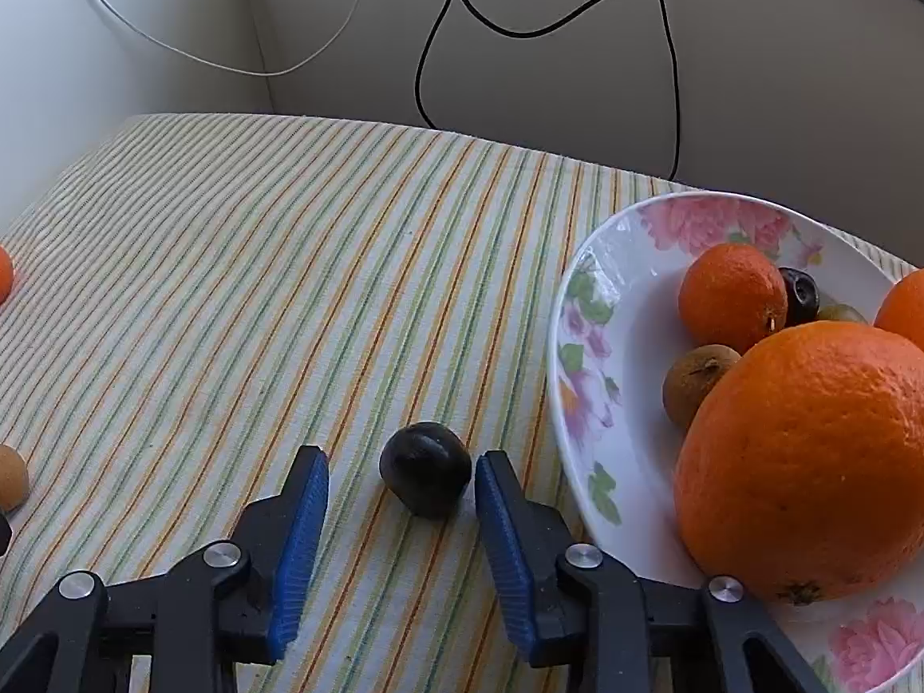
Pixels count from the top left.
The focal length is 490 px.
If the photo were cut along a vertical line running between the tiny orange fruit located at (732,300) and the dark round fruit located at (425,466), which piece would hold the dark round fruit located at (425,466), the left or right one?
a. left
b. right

a

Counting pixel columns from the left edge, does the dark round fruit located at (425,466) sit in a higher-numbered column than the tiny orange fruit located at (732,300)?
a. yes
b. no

b

